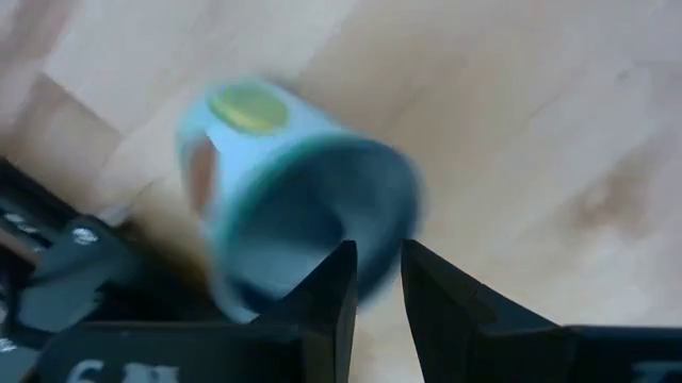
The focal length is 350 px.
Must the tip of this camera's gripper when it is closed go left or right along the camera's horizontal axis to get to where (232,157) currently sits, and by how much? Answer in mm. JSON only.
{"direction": "left", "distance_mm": 45}

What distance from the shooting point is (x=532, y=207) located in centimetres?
18.3

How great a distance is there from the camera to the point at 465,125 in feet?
0.55

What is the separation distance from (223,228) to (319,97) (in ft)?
0.29

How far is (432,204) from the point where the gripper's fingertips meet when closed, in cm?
8.5

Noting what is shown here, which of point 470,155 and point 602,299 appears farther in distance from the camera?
point 602,299

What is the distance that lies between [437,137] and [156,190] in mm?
154

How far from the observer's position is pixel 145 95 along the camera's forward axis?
170mm

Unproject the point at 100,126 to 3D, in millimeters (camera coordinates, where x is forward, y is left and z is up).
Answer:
(177, 126, 36)

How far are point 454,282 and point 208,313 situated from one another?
6.37 inches

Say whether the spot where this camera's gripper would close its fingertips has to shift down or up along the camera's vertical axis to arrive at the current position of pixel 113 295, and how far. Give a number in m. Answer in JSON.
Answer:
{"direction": "down", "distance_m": 0.034}

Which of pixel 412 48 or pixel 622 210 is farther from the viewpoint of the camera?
pixel 622 210

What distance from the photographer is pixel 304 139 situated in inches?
4.07

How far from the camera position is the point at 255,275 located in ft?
0.38

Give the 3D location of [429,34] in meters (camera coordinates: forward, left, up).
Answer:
(0.154, -0.039, 0.072)

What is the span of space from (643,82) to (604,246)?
0.09 metres

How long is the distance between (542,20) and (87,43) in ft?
0.69

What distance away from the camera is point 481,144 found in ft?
0.56

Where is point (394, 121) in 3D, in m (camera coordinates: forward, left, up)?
(0.170, -0.025, 0.036)

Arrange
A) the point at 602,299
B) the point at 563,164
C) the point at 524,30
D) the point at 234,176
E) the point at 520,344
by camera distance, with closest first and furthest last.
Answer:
the point at 520,344, the point at 234,176, the point at 524,30, the point at 563,164, the point at 602,299

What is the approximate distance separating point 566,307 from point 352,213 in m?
0.17

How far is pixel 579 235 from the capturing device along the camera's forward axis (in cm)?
18.8

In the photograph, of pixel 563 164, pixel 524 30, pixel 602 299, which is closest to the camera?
pixel 524 30

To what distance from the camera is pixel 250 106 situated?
126mm

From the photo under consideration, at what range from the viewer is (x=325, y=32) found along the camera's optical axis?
0.16 m

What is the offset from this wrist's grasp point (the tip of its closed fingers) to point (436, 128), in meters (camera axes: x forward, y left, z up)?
(0.060, -0.035, 0.052)

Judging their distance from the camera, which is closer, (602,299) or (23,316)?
(23,316)
